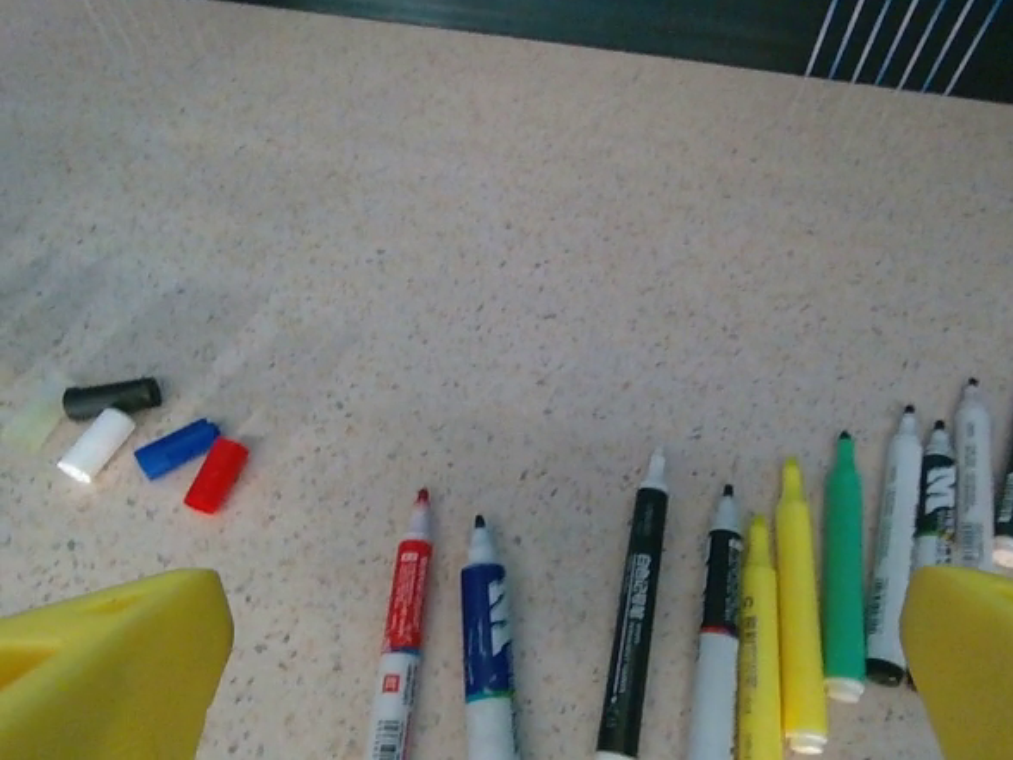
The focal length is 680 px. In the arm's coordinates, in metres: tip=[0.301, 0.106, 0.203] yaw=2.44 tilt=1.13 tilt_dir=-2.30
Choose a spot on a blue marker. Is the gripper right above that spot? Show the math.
Blue marker: pixel (488, 640)
Where the gripper would land: below the image
Offset right in the image ≈ -0.017 m
Offset up in the image ≈ 0.042 m
Image right, in the arm's axes = (cos(yaw), sin(yaw)) = (cos(2.44), sin(2.44)) = (-0.764, 0.645)
Image up, in the arm's axes = (-sin(yaw), cos(yaw)) = (-0.645, -0.764)
Move = offset right × image right + offset up × image up = -0.017 × (-0.764, 0.645) + 0.042 × (-0.645, -0.764) = (-0.014, -0.043) m
Goal = tip + move = (0.301, 0.106) + (-0.014, -0.043) = (0.287, 0.063) m
Distance to move = √((-0.014)² + (-0.043)²) = 0.045 m
Lined up (within 0.02 m)? 0.045 ≥ 0.02, so no
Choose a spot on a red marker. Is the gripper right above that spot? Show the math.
Red marker: pixel (400, 660)
Where the gripper would land: below the image
Offset right in the image ≈ -0.050 m
Offset up in the image ≈ 0.035 m
Image right, in the arm's axes = (cos(yaw), sin(yaw)) = (cos(2.44), sin(2.44)) = (-0.764, 0.645)
Image up, in the arm's axes = (-sin(yaw), cos(yaw)) = (-0.645, -0.764)
Move = offset right × image right + offset up × image up = -0.050 × (-0.764, 0.645) + 0.035 × (-0.645, -0.764) = (0.016, -0.059) m
Goal = tip + move = (0.301, 0.106) + (0.016, -0.059) = (0.317, 0.047) m
Distance to move = √(0.016² + (-0.059)²) = 0.061 m
Lined up (within 0.02 m)? 0.061 ≥ 0.02, so no
